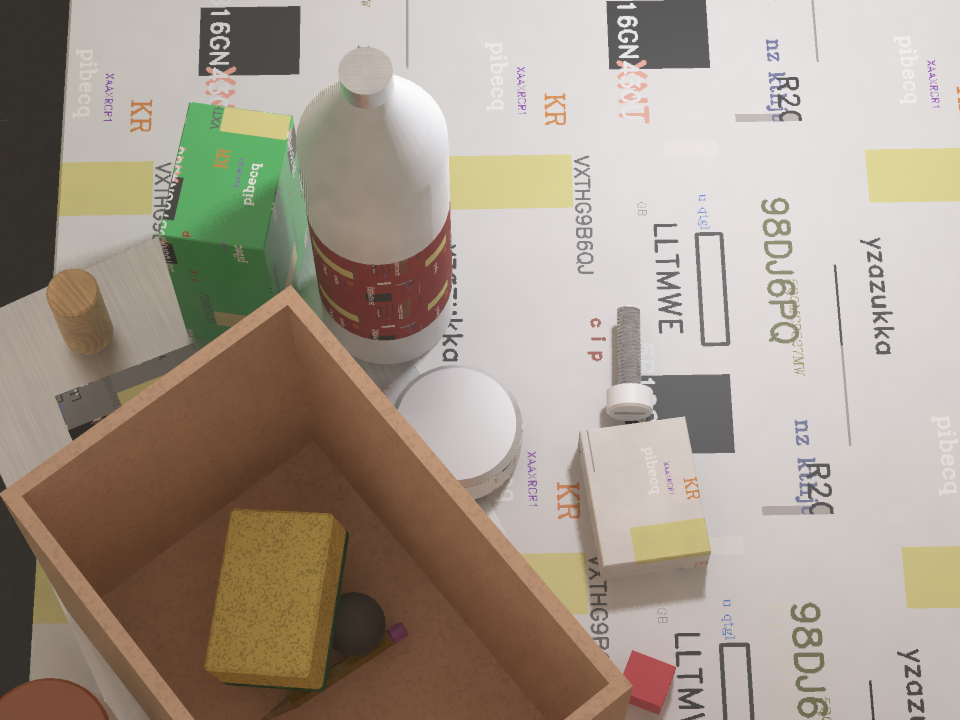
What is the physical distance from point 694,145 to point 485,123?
14.5 centimetres

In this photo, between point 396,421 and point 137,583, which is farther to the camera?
point 137,583

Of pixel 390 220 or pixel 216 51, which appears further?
pixel 216 51

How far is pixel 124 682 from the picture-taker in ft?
4.667

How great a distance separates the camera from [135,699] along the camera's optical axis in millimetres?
1442

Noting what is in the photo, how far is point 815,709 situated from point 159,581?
422 millimetres

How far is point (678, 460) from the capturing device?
4.851ft

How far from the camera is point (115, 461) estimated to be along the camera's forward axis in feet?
4.318

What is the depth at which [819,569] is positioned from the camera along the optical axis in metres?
1.480

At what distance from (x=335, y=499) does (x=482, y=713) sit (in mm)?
170

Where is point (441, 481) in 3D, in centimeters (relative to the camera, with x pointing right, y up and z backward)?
(-2.1, -6.7, -126.8)

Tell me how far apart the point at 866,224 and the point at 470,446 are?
0.323 meters

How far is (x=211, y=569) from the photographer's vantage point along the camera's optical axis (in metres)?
1.476

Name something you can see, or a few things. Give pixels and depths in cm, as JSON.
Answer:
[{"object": "sponge", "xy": [277, 600], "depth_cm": 139.3}, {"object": "cylinder", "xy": [80, 311], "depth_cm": 147.7}]

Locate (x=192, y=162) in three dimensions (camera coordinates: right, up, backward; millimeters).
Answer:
(-176, 121, -1417)

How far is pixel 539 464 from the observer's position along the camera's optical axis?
150.8cm

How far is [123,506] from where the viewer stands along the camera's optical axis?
4.515 ft

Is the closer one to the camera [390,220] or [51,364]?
[390,220]
